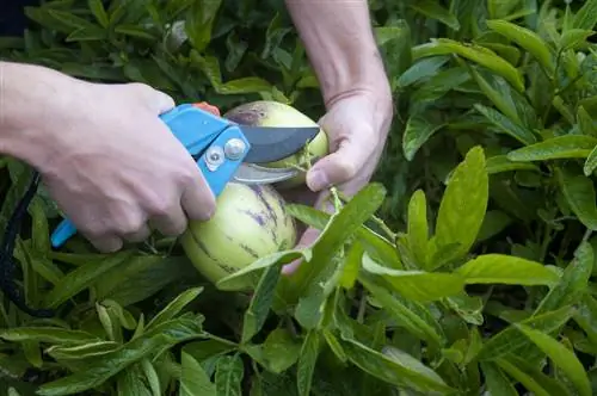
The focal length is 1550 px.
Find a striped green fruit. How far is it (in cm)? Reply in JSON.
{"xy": [239, 230], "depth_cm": 108.3}
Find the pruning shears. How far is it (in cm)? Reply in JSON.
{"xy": [226, 150], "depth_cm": 106.6}
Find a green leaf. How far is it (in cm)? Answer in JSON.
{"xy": [462, 205], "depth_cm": 100.4}
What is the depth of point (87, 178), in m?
1.03
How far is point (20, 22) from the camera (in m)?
1.53
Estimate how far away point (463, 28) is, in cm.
137.5
